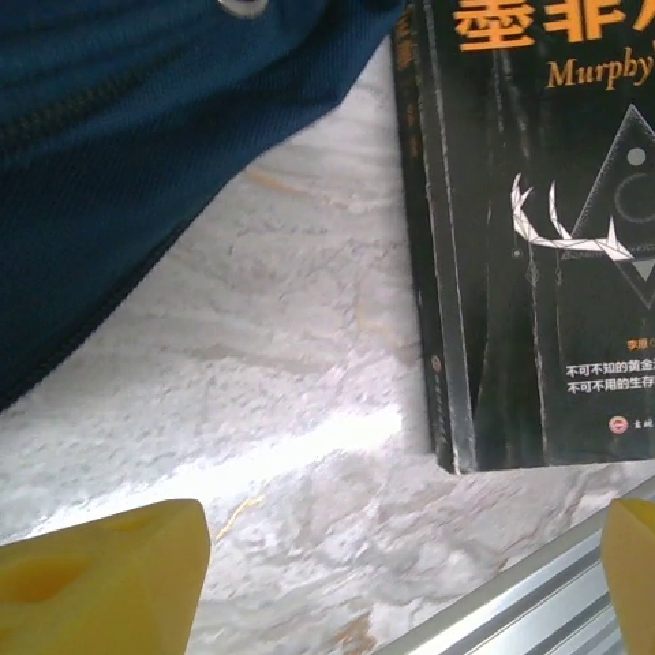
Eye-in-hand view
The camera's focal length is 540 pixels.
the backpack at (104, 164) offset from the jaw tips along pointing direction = 3 in
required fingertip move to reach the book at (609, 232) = right 3 in, up 1 in, forward 4 in
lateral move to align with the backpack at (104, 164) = left 3 in
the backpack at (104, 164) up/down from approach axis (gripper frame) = up 2 in
